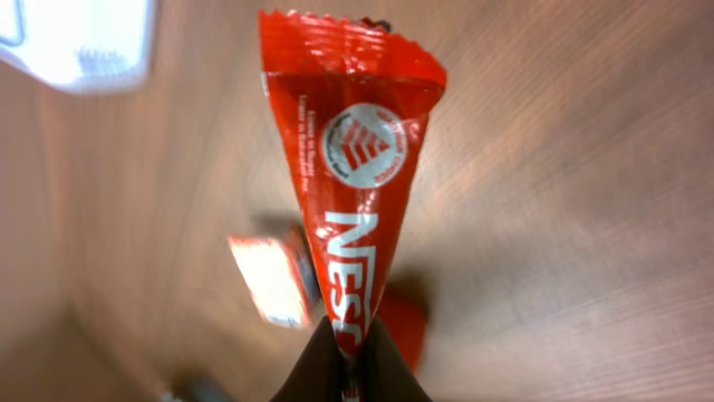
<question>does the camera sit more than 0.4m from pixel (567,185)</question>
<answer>Nope.</answer>
